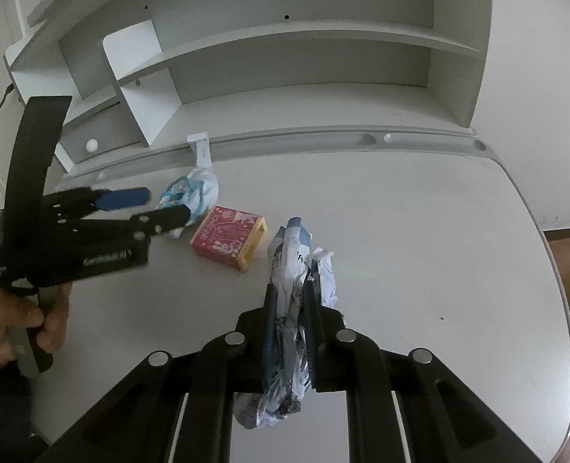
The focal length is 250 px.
What is the distance between the camera and point (104, 351)? Tell me briefly.

The camera is 15.4 cm from point (104, 351).

Is it point (393, 144) or point (283, 421) that's farther from the camera? Tell me briefly.

My answer is point (393, 144).

What is the distance between the camera and point (109, 94)? Tell me briefly.

Roughly 28.0 cm.

How do point (178, 273) and point (105, 115) compare, which is closer to the camera? Tell me briefly.

Point (178, 273).

i need the depth for point (148, 164)
Tell me briefly.

The depth is 30.5 cm.

